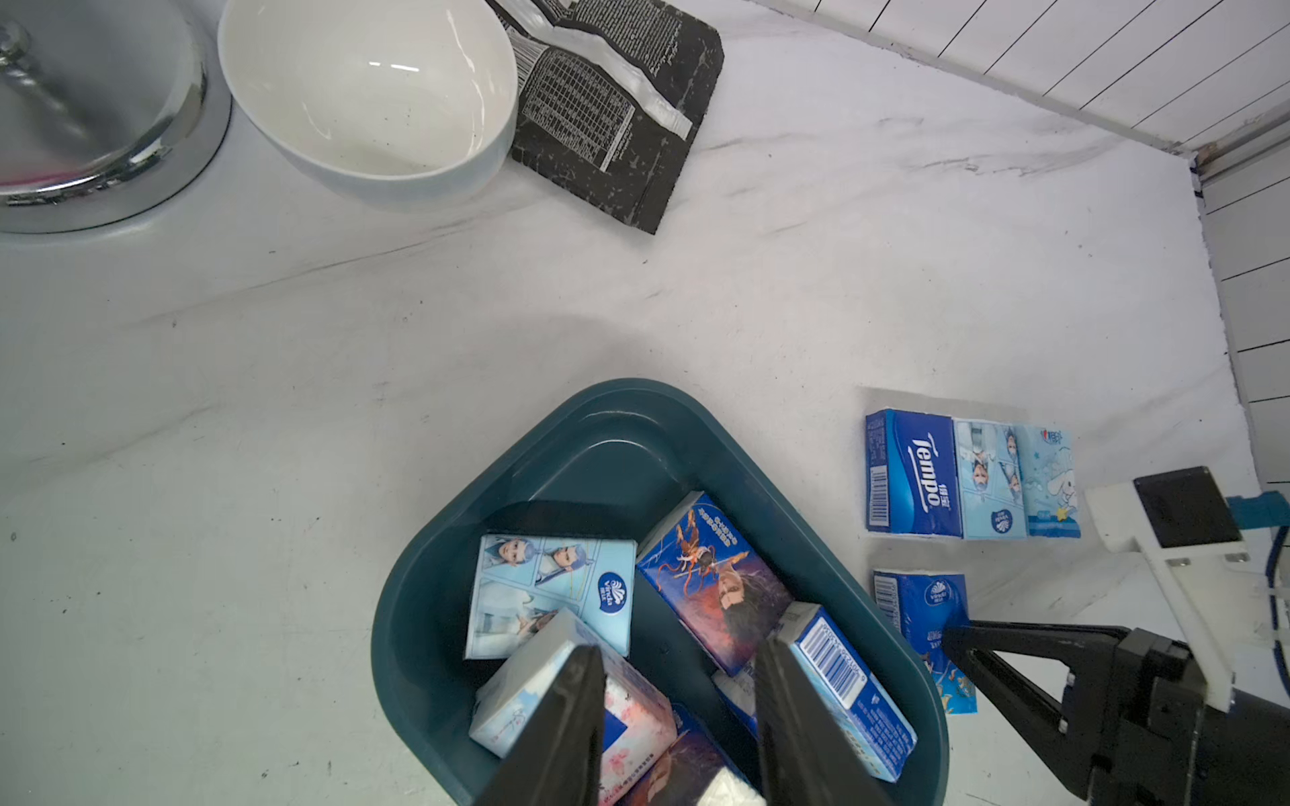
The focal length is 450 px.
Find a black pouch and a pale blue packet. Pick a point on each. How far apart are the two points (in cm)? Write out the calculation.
Black pouch: at (614, 119), depth ~ 28.0 cm
Pale blue packet: at (551, 592), depth ~ 20.8 cm
Difference in the image plane ~ 24.7 cm
Depth difference = 28.0 - 20.8 = 7.2 cm
Straight-line distance = sqrt(difference in the image plane**2 + depth difference**2) = sqrt(24.7**2 + 7.2**2) = 25.7 cm
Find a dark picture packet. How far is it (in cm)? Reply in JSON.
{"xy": [711, 592], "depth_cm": 22.7}
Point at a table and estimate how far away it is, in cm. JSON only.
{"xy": [767, 314], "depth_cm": 30.3}
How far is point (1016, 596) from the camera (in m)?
0.32
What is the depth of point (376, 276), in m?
0.24
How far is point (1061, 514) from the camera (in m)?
0.30
